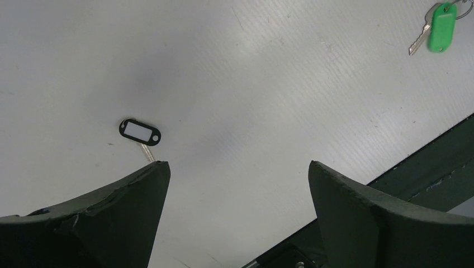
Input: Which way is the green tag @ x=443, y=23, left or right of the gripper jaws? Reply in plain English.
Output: To reach the green tag @ x=443, y=23, the hand has to go right.
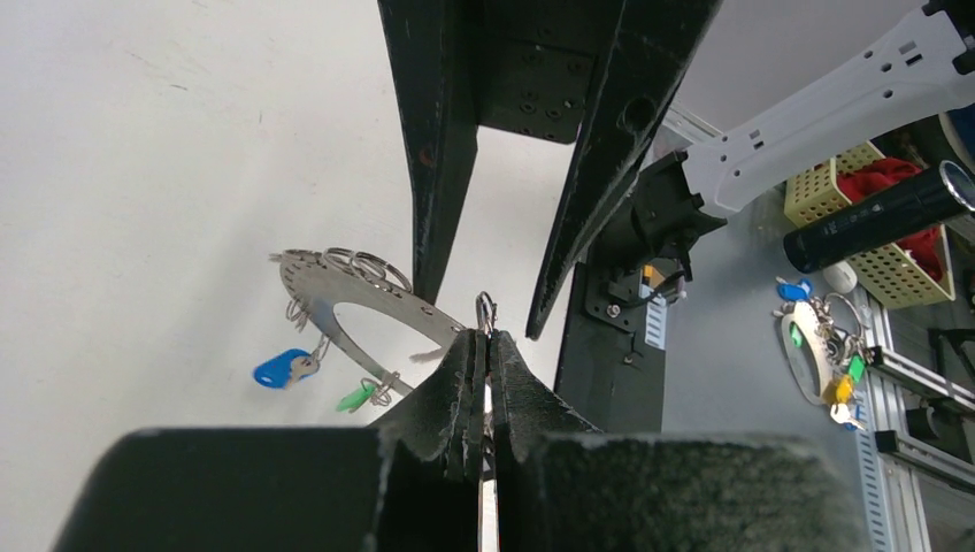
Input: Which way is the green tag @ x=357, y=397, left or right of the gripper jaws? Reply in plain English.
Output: To reach the green tag @ x=357, y=397, the hand has to go left.
